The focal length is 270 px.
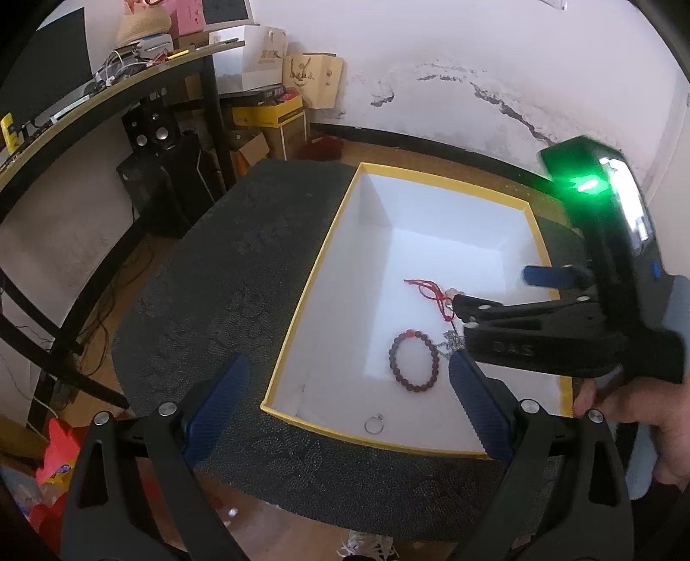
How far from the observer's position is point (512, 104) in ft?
3.379

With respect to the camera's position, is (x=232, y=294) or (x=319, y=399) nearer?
(x=319, y=399)

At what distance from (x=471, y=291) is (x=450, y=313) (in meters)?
0.051

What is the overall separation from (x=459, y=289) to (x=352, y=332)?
6.24 inches

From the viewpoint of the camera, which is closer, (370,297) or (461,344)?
(461,344)

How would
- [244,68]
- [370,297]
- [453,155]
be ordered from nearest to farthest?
1. [370,297]
2. [244,68]
3. [453,155]

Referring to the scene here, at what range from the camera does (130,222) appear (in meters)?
0.924

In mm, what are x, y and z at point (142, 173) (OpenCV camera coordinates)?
(-776, -404, 727)

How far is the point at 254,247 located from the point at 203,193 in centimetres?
77.9

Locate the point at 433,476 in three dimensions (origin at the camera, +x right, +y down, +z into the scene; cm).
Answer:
(8.8, 19.6, 20.0)

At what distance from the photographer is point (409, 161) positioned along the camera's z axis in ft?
4.677

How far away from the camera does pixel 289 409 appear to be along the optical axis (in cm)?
20.4

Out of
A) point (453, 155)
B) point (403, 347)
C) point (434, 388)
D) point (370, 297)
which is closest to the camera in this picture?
point (434, 388)

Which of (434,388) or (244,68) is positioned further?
(244,68)

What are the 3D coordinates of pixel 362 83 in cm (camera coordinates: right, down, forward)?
(10.0, -114.9, 123.8)

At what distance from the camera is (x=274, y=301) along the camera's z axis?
0.323 meters

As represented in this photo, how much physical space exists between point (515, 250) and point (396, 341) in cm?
21.4

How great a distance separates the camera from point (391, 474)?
0.204 m

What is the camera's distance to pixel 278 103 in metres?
0.992

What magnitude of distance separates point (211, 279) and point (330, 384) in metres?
0.222

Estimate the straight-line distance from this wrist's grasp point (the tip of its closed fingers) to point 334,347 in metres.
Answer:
0.160

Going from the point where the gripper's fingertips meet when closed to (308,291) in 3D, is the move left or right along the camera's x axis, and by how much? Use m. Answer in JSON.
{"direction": "left", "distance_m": 0.030}

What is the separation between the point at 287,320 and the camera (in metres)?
0.308

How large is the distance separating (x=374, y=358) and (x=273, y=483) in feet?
0.571

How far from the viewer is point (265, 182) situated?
0.485 metres

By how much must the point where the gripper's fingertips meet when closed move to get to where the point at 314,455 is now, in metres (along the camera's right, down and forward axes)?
(-0.030, 0.137, 0.086)

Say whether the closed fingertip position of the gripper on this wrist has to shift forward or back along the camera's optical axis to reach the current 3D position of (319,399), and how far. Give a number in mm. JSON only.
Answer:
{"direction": "forward", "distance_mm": 119}
